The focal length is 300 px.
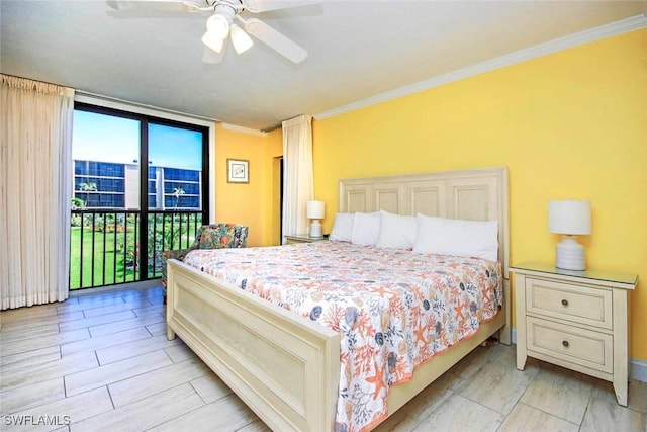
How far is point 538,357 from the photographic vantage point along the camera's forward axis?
209cm

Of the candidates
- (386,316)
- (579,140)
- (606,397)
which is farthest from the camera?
(579,140)

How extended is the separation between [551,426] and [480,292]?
0.80 m

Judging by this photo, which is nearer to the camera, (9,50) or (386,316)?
(386,316)

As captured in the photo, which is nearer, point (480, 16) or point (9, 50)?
point (480, 16)

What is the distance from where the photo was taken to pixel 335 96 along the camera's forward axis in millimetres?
3738

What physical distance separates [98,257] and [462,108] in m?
4.95

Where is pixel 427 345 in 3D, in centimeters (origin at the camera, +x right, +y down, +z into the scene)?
(56, 70, 163)

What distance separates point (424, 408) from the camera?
174cm

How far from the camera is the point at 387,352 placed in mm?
1366

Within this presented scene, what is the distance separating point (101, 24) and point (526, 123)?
3500mm

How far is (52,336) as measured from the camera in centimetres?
263

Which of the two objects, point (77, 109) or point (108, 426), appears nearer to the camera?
point (108, 426)

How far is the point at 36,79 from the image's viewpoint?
3291 millimetres

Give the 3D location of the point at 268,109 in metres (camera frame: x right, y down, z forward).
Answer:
(-0.78, -1.50, 4.27)

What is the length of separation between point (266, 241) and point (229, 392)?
393 cm

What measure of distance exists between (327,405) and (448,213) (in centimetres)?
235

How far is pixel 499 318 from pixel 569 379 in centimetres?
58

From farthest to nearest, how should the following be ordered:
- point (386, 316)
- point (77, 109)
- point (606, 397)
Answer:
point (77, 109), point (606, 397), point (386, 316)

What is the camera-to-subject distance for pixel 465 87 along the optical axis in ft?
9.75

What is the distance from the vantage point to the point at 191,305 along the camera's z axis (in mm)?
2293

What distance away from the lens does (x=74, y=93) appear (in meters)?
3.58

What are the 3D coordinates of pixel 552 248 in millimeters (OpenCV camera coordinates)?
(1877, 265, 2469)
